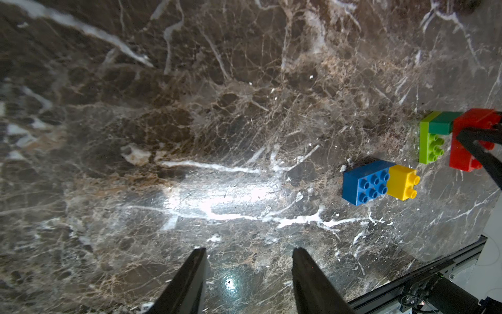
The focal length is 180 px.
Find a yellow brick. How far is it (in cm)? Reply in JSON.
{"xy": [402, 182], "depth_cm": 19.2}
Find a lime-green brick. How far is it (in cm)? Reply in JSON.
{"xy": [430, 144], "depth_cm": 24.3}
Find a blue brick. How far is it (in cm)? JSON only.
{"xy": [363, 182], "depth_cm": 18.7}
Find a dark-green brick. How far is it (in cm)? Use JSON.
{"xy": [443, 123], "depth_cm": 21.9}
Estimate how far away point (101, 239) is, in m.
0.123
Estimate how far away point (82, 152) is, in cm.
10.7
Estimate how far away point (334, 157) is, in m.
0.192
